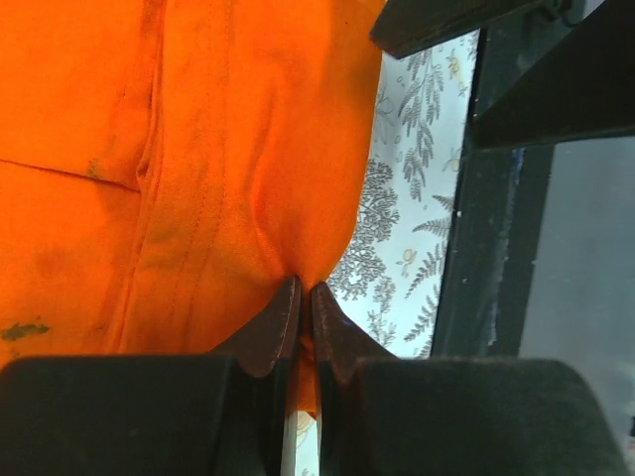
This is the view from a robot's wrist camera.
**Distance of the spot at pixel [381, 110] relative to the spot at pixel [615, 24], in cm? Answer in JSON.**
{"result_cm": 11}

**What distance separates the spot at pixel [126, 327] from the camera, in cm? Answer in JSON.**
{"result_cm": 14}

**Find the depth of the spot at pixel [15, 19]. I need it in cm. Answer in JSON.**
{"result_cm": 12}

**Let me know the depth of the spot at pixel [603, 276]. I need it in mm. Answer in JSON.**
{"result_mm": 445}

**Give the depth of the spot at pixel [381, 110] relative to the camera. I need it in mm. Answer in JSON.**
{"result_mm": 222}

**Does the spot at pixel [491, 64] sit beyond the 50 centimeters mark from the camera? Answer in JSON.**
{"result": false}

